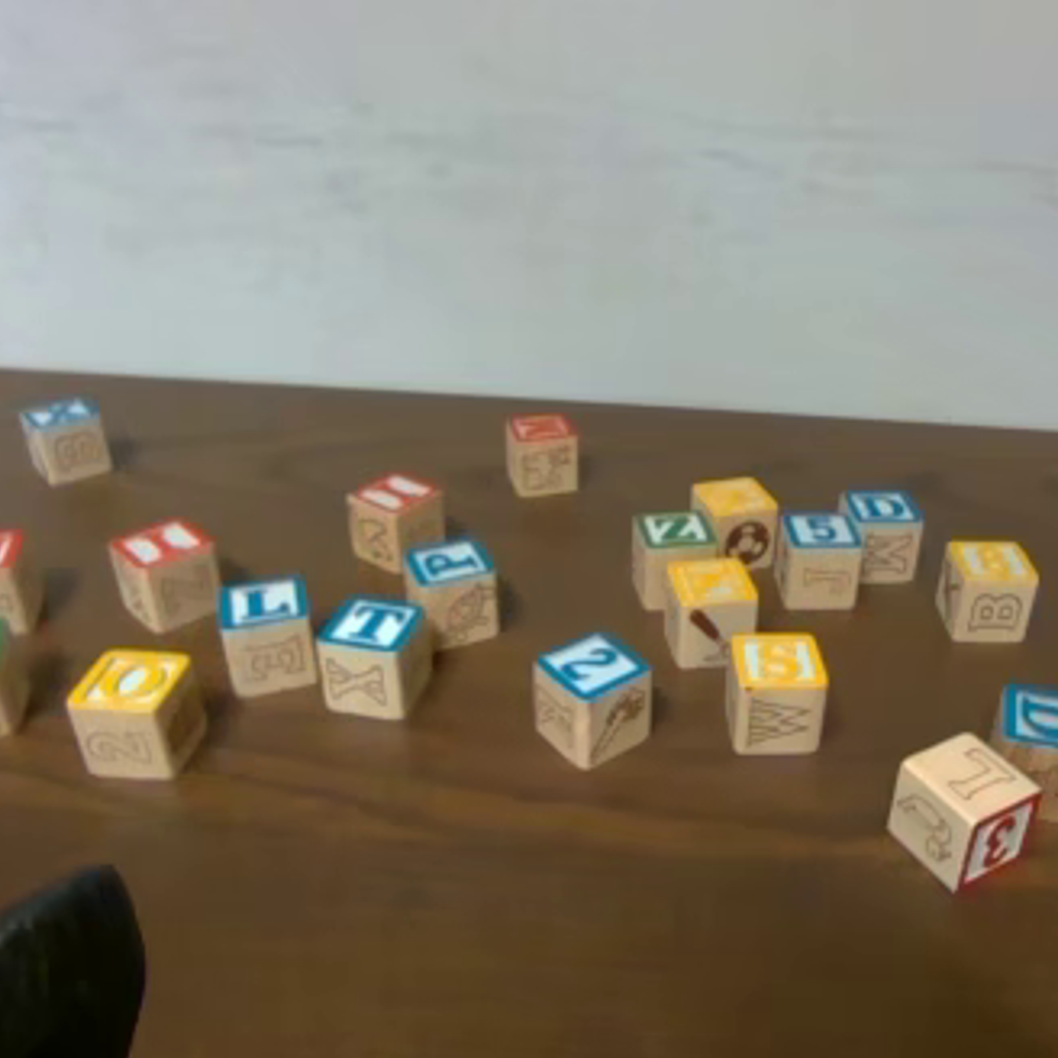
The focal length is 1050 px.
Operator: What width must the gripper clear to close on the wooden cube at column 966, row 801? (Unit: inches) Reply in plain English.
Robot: From the image, the width of the wooden cube at column 966, row 801 is estimated at 1.8 inches.
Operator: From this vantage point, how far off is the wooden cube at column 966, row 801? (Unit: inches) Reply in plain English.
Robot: The camera's distance to the wooden cube at column 966, row 801 comes out to 11.9 inches.
